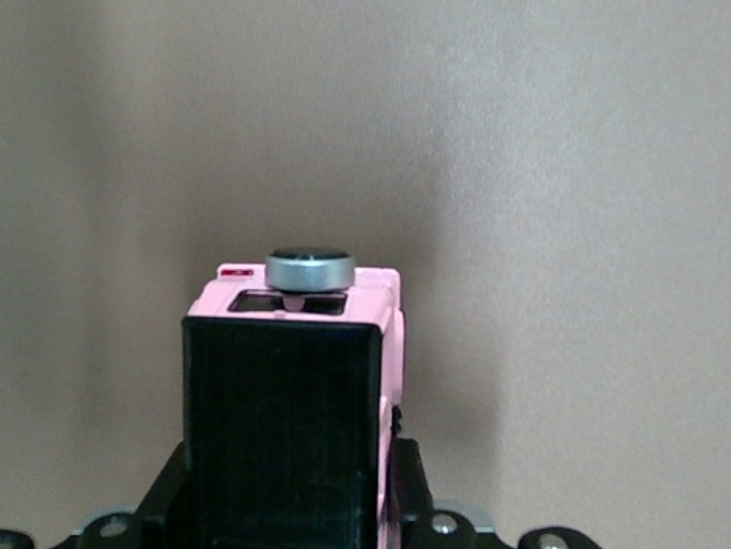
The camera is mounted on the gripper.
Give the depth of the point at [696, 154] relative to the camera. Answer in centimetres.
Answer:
17.0 cm
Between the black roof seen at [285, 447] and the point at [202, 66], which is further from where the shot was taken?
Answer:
The point at [202, 66]
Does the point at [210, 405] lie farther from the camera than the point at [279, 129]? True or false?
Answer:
False
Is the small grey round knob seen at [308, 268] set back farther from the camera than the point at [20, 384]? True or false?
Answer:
False
